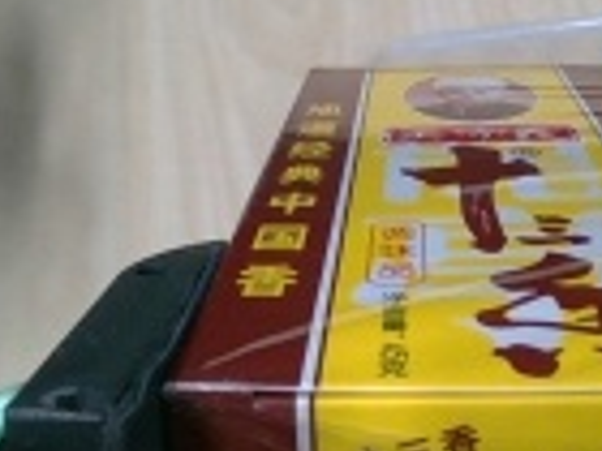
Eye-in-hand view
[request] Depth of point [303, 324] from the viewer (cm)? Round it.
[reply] Its depth is about 8 cm.
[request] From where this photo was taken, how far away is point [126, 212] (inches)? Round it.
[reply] It's 12 in away.
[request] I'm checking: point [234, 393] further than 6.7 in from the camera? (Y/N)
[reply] N
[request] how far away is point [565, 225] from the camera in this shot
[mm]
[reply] Somewhere near 102 mm.
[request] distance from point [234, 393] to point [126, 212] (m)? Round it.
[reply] That's roughly 0.23 m.
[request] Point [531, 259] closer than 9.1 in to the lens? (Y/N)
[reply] Y
